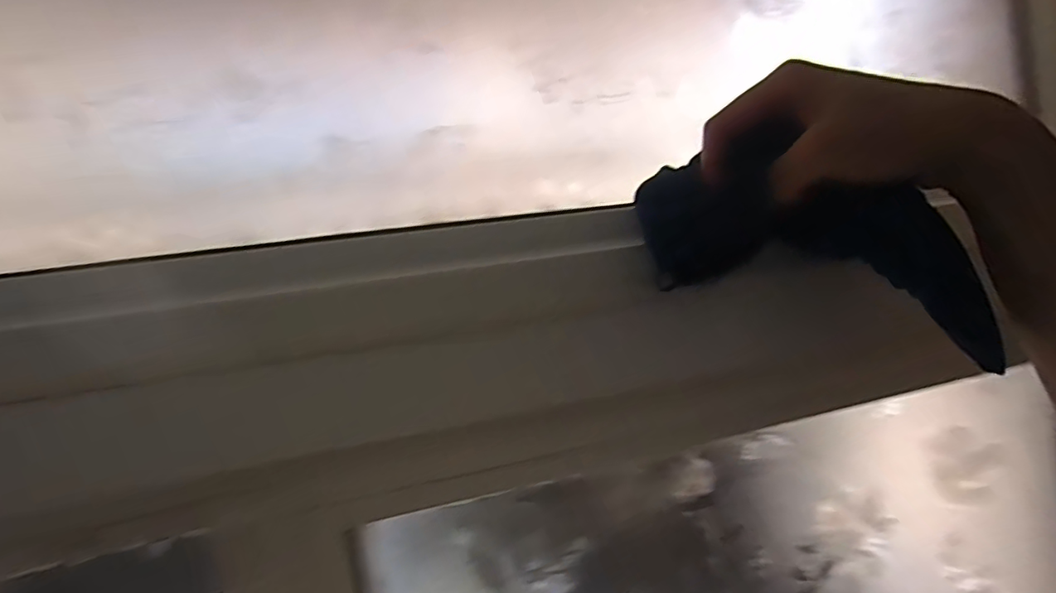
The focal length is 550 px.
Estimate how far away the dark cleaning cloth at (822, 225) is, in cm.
29.4
